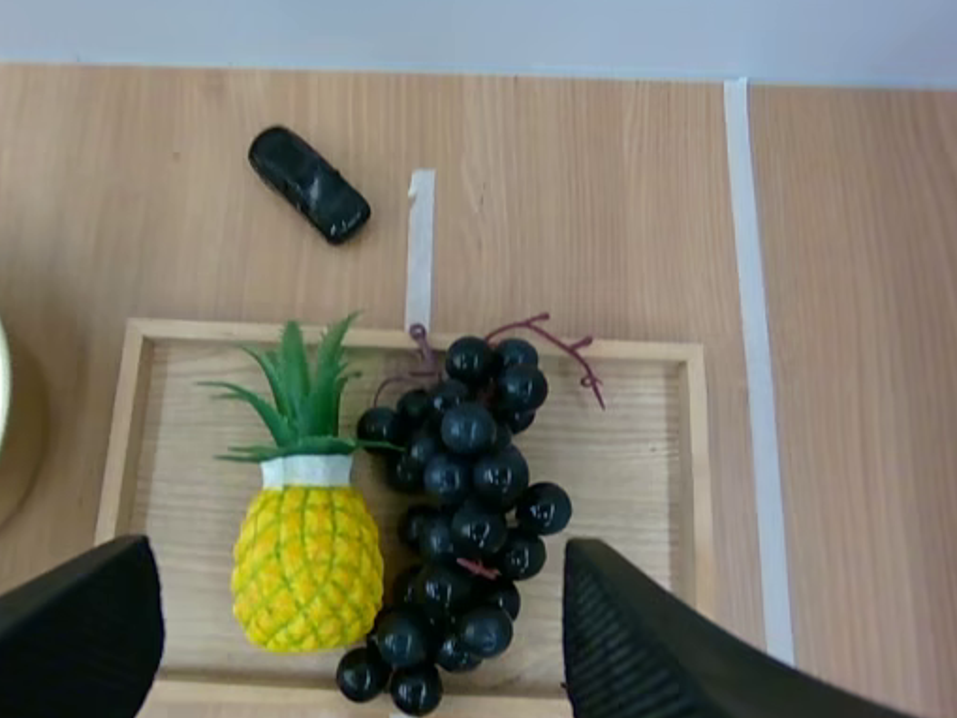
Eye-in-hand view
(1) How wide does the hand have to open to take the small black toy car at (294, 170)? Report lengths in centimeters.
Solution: 2.6 cm
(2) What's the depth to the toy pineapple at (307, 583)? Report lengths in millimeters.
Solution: 263 mm
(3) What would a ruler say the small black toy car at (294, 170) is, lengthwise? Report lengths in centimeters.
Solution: 6.8 cm
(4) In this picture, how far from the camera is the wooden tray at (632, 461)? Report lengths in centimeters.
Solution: 33.1 cm
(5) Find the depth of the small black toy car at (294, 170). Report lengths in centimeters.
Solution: 34.9 cm
